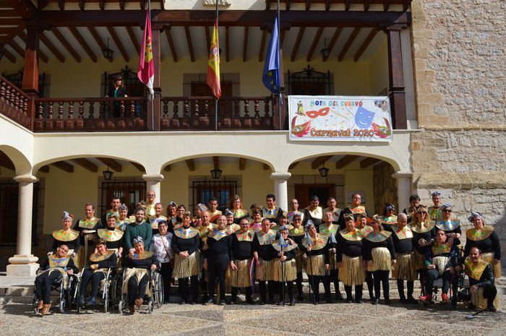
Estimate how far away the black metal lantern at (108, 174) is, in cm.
1131.2
